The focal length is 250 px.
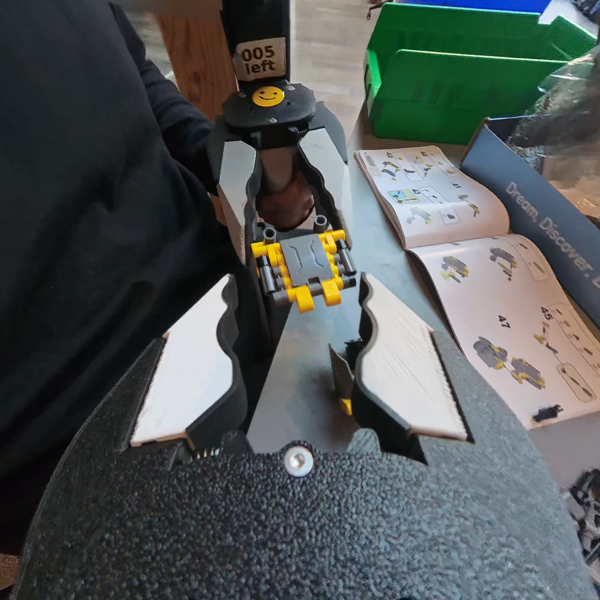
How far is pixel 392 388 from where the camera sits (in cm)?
7.2

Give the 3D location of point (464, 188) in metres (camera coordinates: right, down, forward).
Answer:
(0.202, -0.138, 0.310)

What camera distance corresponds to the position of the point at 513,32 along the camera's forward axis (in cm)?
41.1

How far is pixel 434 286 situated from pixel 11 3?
33.5cm

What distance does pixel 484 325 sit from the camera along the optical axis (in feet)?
0.744

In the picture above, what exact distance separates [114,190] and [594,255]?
0.404m

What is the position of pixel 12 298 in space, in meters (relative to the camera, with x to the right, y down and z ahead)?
(-0.156, -0.001, 0.136)

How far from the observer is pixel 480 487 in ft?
0.169

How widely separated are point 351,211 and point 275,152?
0.307 feet

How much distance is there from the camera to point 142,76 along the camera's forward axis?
298 millimetres

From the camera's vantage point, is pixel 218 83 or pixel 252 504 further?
pixel 218 83

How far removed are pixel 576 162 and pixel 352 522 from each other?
0.408m

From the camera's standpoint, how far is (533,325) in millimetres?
229

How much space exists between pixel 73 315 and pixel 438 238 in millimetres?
328

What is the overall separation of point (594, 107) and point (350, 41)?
135.91 inches

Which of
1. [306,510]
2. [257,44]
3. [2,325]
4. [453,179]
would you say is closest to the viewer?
[306,510]

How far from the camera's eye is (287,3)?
159mm

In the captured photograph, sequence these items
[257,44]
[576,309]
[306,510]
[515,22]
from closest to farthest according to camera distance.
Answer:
[306,510] < [257,44] < [576,309] < [515,22]

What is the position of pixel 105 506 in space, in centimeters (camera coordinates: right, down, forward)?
(-3.7, 3.9, 4.8)

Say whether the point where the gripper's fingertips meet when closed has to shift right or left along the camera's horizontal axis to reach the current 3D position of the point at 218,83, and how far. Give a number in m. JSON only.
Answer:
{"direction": "left", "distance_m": 0.216}

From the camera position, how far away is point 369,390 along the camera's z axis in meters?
0.071

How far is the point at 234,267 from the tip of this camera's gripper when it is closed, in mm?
148

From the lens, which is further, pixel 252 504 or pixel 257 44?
pixel 257 44

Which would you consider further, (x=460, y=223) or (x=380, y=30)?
(x=380, y=30)

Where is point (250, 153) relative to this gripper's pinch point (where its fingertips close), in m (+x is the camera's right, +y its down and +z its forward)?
(-0.036, -0.093, 0.032)

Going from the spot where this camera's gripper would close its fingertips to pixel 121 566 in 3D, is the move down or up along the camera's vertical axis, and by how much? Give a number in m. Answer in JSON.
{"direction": "down", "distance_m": 0.055}

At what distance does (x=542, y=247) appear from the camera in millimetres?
267
